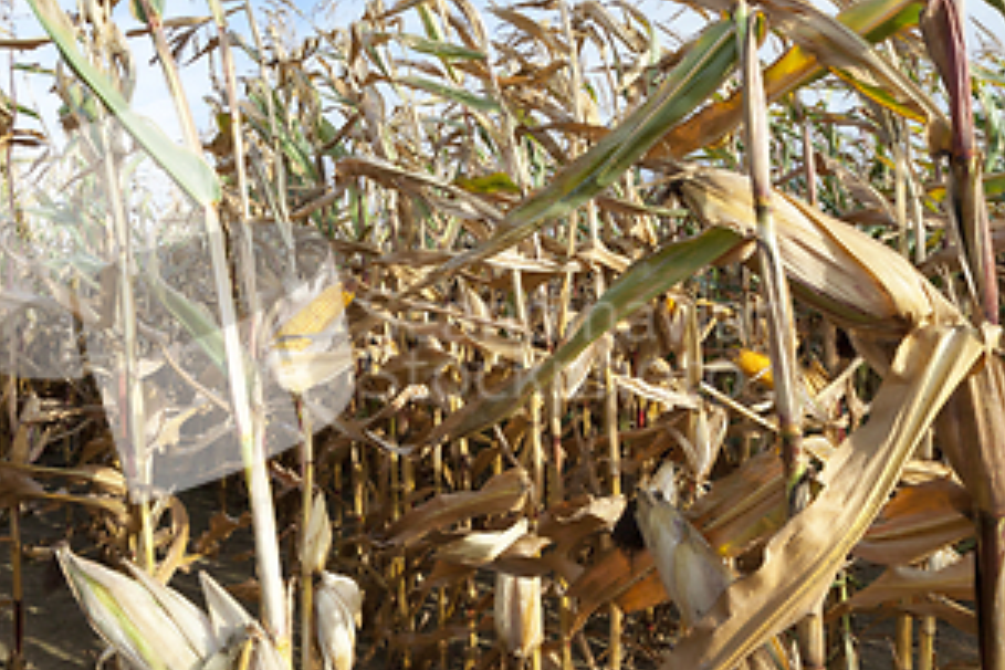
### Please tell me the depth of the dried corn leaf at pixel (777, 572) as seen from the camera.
26.9 inches or so.

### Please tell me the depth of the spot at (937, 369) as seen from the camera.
27.0 inches or so.

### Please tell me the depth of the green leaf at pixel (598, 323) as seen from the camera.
29.0 inches or so.

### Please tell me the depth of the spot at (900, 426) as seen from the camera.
27.0 inches or so.

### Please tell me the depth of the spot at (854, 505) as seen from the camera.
26.8 inches or so.

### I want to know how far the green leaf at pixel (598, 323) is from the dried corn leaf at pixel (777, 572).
Around 8.0 inches.

